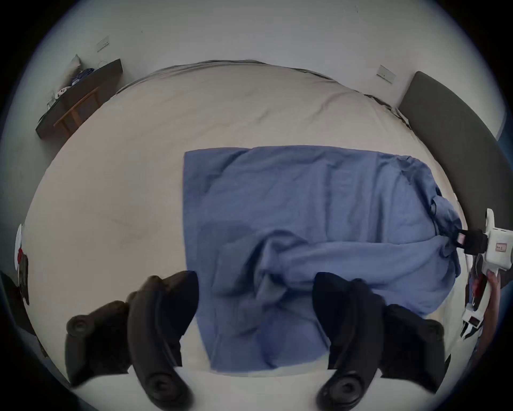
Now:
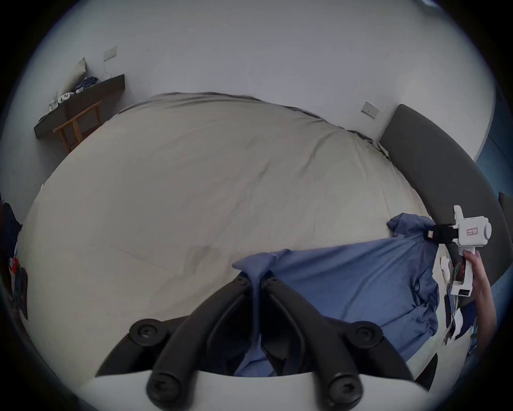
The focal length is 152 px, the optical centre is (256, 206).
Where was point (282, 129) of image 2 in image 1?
[288, 84]
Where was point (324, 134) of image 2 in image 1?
[336, 92]
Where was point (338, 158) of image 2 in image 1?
[353, 113]
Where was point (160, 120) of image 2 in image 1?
[155, 89]
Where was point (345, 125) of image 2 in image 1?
[361, 89]
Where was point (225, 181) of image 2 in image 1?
[213, 127]
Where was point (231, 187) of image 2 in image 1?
[220, 132]
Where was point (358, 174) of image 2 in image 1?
[378, 131]
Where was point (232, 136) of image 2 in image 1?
[228, 90]
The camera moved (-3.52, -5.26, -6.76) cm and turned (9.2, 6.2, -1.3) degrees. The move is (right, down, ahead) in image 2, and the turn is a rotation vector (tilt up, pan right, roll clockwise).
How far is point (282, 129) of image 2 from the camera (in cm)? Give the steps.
Same point in image 1: (288, 84)
Lens distortion: too large to triangulate
Estimated depth ≈ 60.0 cm
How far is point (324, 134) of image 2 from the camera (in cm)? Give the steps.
Same point in image 1: (336, 92)
Lens distortion: too large to triangulate
Estimated depth ≈ 71.3 cm
